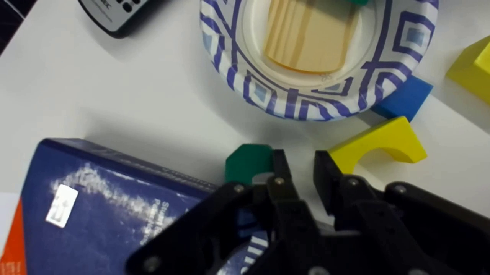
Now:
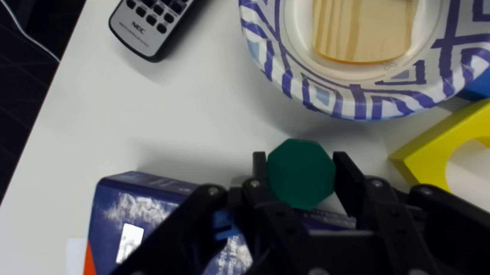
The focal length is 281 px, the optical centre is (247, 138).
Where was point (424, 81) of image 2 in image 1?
[346, 94]
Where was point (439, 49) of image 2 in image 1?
[366, 69]
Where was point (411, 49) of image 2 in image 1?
[345, 67]
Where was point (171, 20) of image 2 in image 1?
[138, 1]
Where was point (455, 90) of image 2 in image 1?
[367, 104]
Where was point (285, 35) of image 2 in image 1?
[241, 34]
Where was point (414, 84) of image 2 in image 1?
[338, 95]
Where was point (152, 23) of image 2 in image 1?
[119, 1]
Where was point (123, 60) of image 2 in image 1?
[86, 31]
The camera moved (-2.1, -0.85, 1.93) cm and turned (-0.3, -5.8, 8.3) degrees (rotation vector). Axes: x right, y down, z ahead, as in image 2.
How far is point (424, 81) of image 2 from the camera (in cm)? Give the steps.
Same point in image 1: (346, 94)
Lens distortion: small
Corrected for the turn = (346, 94) rotated by (0.3, 5.8, -8.3) degrees = (371, 74)
Shift in x = 371 - 424 = -53 px
Pixels from centre = 371 - 247 = 124 px
Depth = (focal length · move right - pixels from centre · move ahead) / shift = (281 · (-2.1) - 124 · 1.93) / (-53) = (-590.1 - 239.32) / (-53) = -829.42 / (-53) = 15.6 cm
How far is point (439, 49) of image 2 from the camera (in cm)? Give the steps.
Same point in image 1: (366, 69)
Lens distortion: small
Corrected for the turn = (366, 69) rotated by (0.3, 5.8, -8.3) degrees = (389, 45)
Shift in x = 389 - 439 = -50 px
Pixels from centre = 389 - 247 = 142 px
Depth = (focal length · move right - pixels from centre · move ahead) / shift = (281 · (-2.1) - 142 · 1.93) / (-50) = (-590.1 - 274.06) / (-50) = -864.16 / (-50) = 17.3 cm
